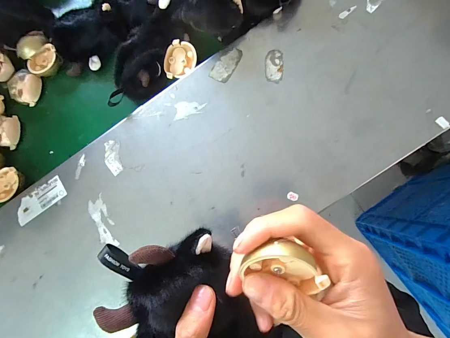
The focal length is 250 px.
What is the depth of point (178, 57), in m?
0.344
